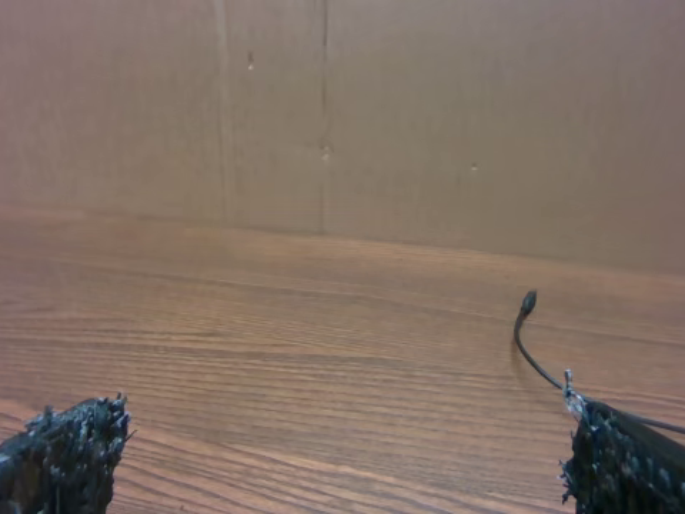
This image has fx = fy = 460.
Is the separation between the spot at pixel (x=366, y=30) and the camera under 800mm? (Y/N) Y
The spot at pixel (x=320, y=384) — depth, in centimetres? 37.6cm
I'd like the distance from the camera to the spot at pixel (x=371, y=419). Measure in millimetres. 342mm
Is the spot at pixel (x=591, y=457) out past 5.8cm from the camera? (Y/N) Y
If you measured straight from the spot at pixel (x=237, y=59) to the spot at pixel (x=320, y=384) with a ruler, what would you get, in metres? 0.429m
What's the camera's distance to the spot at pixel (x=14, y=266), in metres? 0.557m
